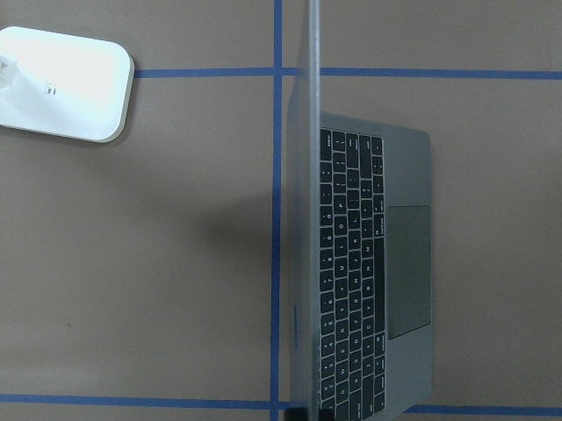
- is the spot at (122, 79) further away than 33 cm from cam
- Yes.
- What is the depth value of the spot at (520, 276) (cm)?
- Roughly 48.0 cm.
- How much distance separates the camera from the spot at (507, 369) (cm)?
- Roughly 47.6 cm.
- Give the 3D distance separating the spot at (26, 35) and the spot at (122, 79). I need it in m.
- Roughly 0.132 m.
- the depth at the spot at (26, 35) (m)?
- Roughly 0.495 m.
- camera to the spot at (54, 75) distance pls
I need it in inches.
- Roughly 19.4 in.
